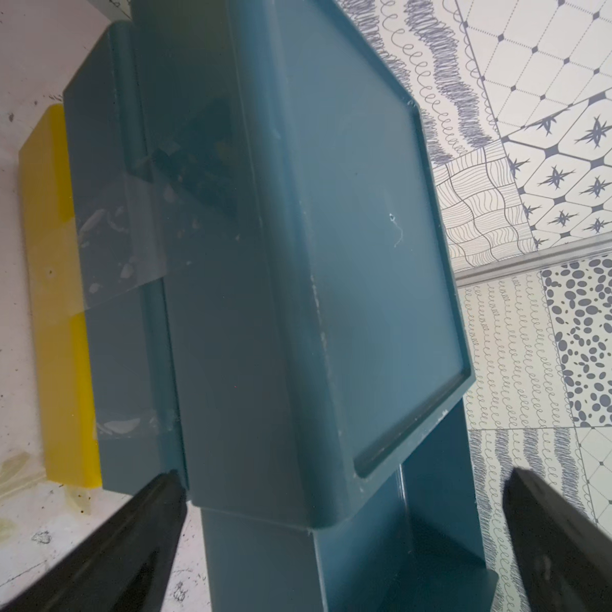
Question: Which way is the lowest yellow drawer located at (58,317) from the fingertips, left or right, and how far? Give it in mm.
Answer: left: 161 mm

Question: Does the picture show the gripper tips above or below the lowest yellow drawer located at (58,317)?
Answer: below

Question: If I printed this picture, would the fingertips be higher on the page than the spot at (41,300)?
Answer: no

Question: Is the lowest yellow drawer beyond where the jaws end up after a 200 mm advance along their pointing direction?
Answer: no

